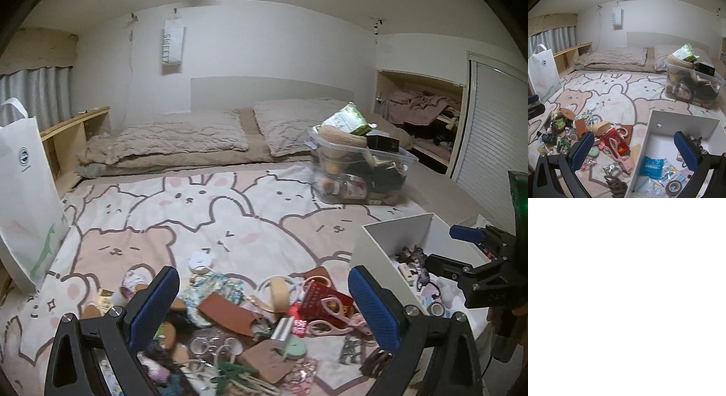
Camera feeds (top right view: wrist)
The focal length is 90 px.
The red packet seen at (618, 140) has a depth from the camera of eleven inches.
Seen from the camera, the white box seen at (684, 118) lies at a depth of ten inches.
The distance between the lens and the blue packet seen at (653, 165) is nine inches.
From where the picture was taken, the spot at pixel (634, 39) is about forty-two inches away.
